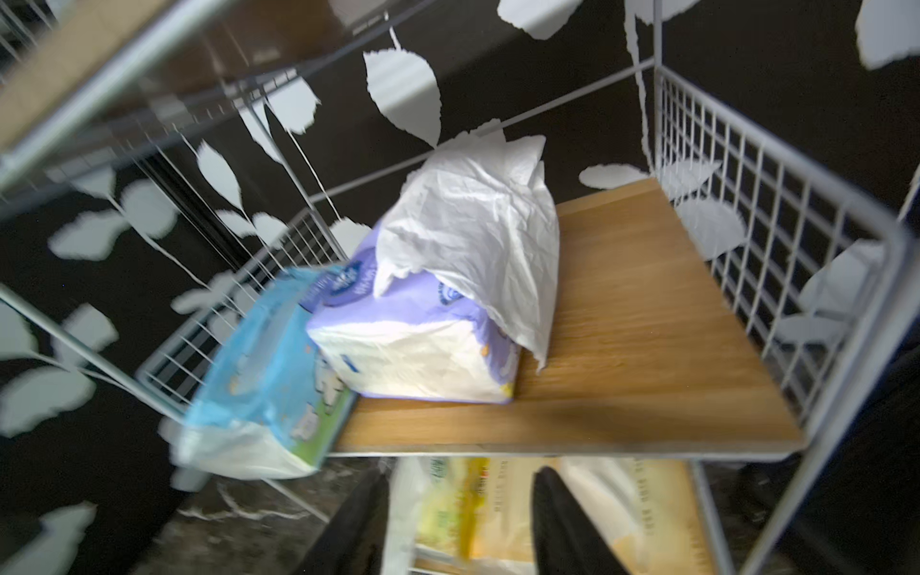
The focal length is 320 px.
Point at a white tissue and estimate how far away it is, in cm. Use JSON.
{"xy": [471, 224], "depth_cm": 14.3}
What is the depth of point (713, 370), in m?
0.126
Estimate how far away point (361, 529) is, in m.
0.069
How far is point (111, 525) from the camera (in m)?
0.499
